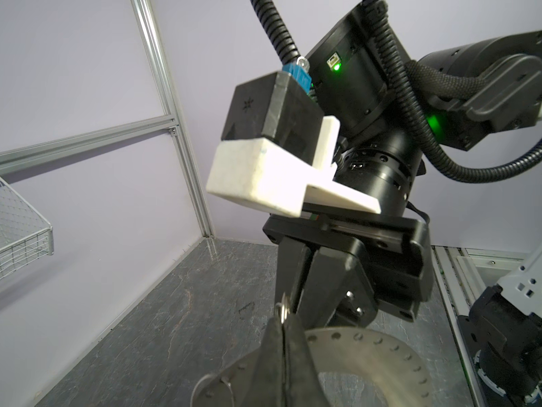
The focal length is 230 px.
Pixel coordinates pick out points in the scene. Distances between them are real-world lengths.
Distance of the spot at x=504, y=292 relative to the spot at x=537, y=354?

2.6 inches.

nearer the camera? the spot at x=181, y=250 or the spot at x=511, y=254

The spot at x=511, y=254.

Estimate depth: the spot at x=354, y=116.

5.9 inches.

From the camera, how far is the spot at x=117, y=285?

23.6 inches.

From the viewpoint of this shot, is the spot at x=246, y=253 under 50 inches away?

Yes.

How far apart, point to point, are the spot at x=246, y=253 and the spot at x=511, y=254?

27.5 inches.

